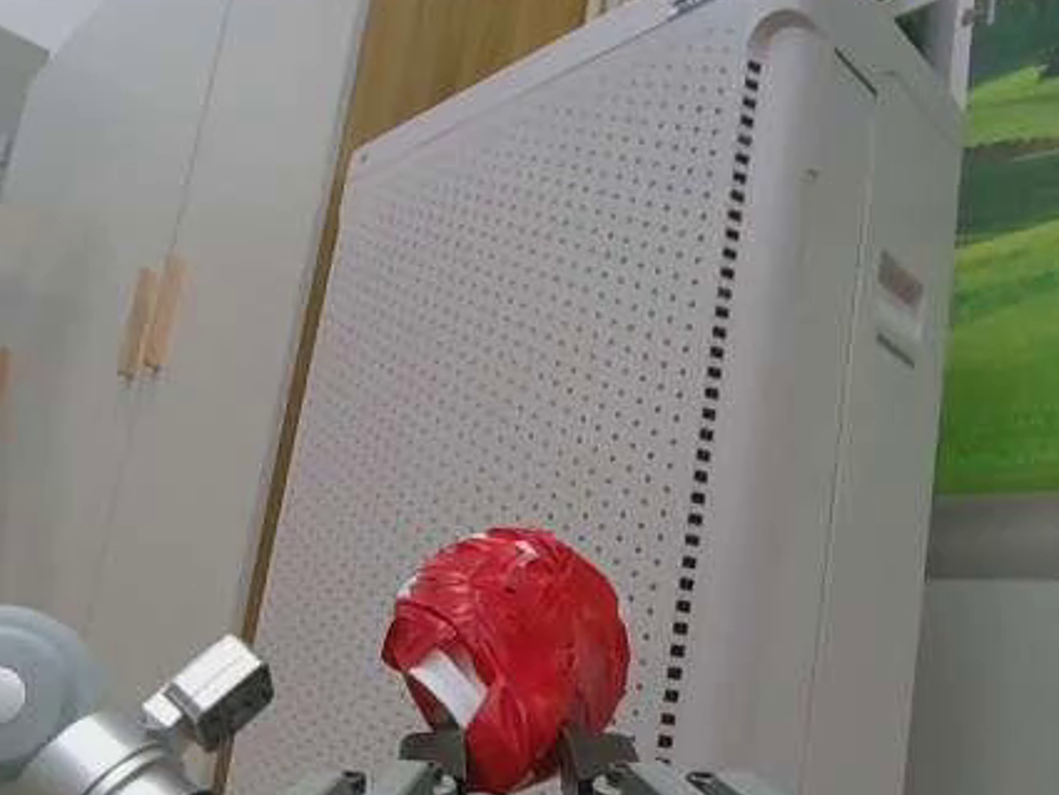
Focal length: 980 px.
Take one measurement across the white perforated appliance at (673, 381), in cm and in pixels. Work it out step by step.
True size: about 58.3 cm
Endpoints: (317, 347), (935, 406)
Size in the image = sqrt((935 - 317)^2 + (406 - 347)^2) = 621 px
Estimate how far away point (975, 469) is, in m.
0.972
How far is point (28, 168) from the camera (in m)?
2.150
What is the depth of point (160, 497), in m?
1.209
